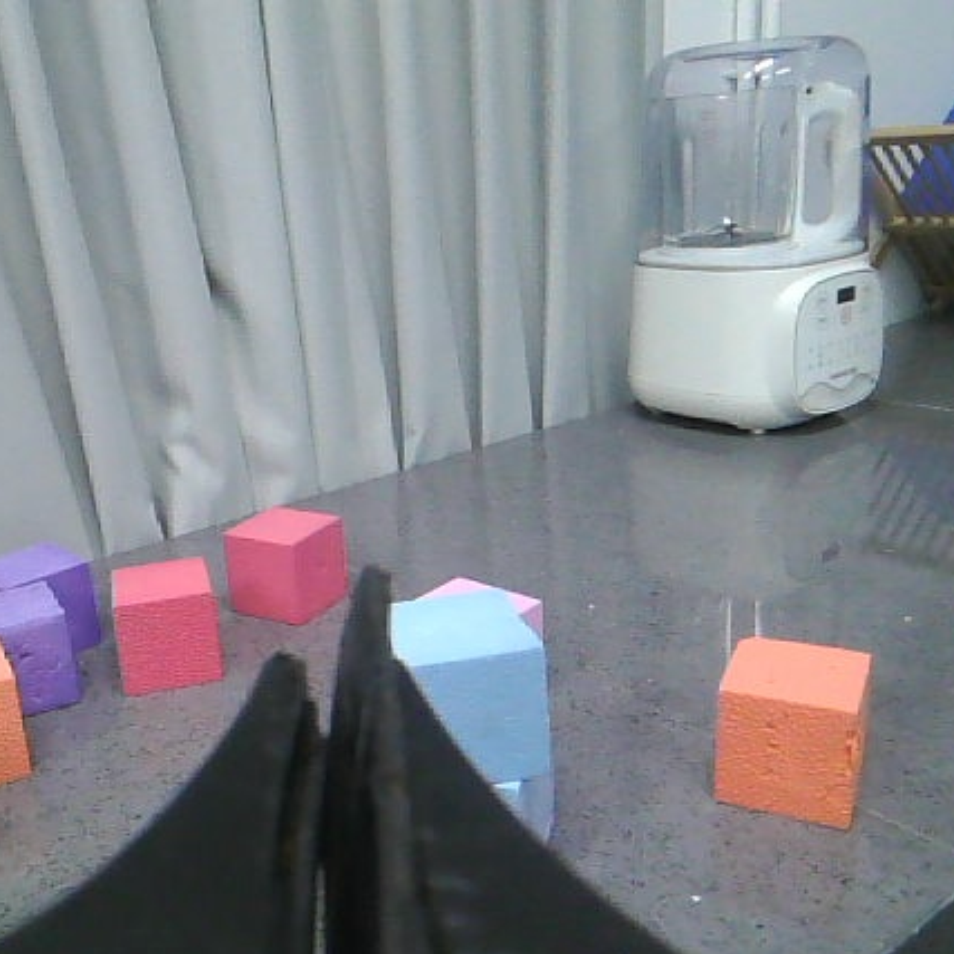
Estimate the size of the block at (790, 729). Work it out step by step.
Physical size ~ 8.1 cm
Endpoints: (778, 812), (803, 644)
Apparent size = sqrt((803 - 778)**2 + (812 - 644)**2) = 170 px
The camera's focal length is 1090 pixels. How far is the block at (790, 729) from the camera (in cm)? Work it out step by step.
Depth = focal length * physical size / apparent size = 1090 * 8.1 / 170 = 51.9 cm
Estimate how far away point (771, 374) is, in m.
1.05
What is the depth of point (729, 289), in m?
1.06
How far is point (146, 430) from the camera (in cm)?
92.5
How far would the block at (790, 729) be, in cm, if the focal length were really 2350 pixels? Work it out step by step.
Depth = focal length * physical size / apparent size = 2350 * 8.1 / 170 = 112.0 cm
